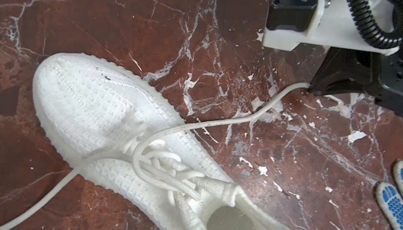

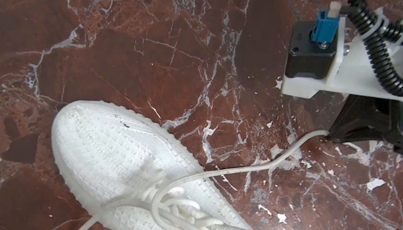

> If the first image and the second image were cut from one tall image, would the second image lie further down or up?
up
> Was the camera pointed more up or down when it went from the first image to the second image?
up
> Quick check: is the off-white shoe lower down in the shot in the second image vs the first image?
yes
